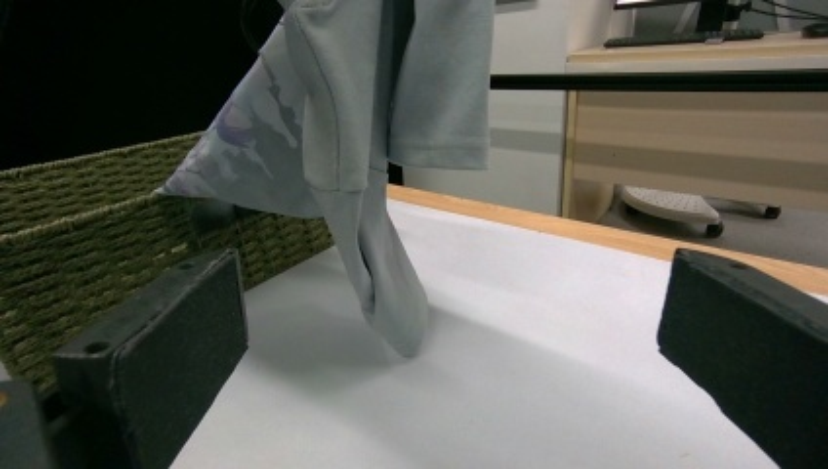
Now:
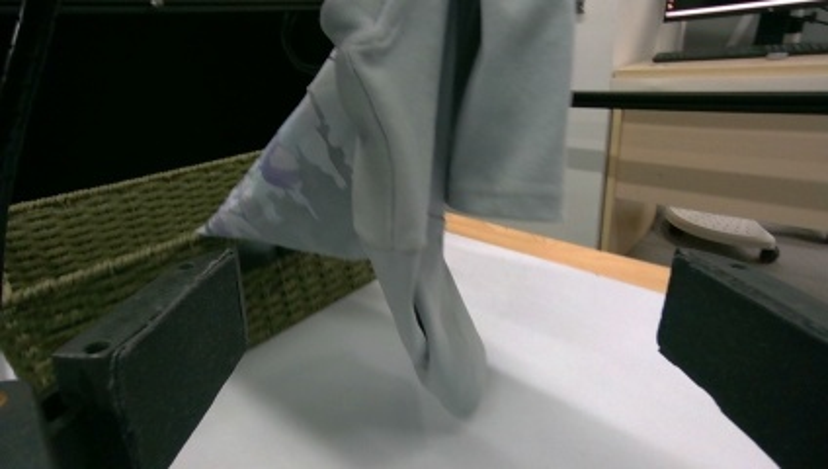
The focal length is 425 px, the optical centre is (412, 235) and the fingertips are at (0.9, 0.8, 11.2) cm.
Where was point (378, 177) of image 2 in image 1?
[324, 127]
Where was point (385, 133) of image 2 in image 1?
[329, 86]
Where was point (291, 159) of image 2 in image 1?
[245, 118]
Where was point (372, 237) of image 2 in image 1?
[320, 180]
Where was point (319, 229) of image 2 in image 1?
[273, 187]
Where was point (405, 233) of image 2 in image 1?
[349, 175]
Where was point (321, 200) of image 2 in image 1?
[274, 158]
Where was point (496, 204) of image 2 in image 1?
[430, 156]
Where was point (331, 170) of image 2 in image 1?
[282, 130]
